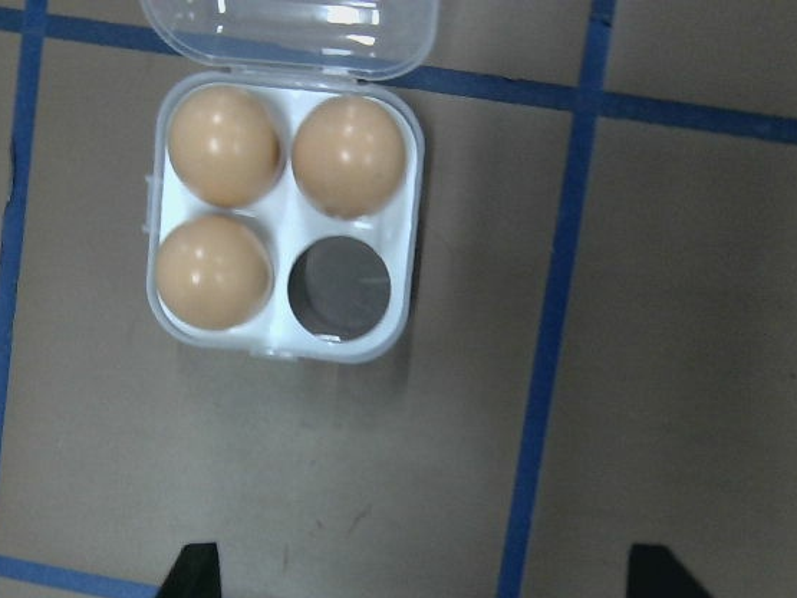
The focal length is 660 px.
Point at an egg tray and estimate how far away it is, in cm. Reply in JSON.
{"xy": [287, 223], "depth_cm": 26.0}
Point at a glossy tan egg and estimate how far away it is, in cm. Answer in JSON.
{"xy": [348, 147], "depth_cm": 22.5}
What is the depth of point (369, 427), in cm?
29.0
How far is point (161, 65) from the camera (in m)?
0.284
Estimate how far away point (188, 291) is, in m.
0.234
